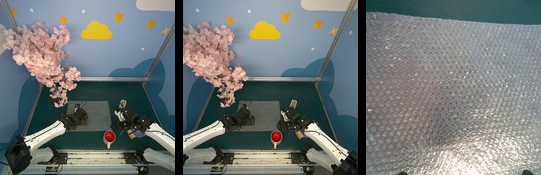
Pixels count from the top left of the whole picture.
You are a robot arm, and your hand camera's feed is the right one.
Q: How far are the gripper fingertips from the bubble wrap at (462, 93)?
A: ~13.1 cm
